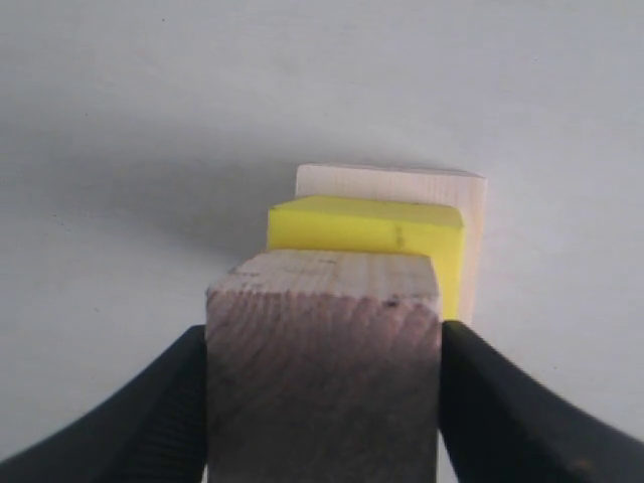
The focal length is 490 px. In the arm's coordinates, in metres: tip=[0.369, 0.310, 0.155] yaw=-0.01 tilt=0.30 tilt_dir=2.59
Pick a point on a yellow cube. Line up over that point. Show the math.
Yellow cube: at (332, 223)
Where the gripper would land: (326, 361)
Offset right in the picture ≈ -0.008 m
Offset up in the picture ≈ 0.026 m
Picture right, in the arm's axes = (cos(yaw), sin(yaw)) = (cos(-0.01), sin(-0.01)) = (1.000, -0.010)
Picture up, in the arm's axes = (-sin(yaw), cos(yaw)) = (0.010, 1.000)
Move = offset right × picture right + offset up × picture up = -0.008 × (1.000, -0.010) + 0.026 × (0.010, 1.000) = (-0.008, 0.026) m
Target = tip + move = (0.369, 0.310) + (-0.008, 0.026) = (0.361, 0.336) m
Length of the move = √((-0.008)² + 0.026²) = 0.027 m
Already lined up (within 0.02 m)? 0.027 ≥ 0.02, so no
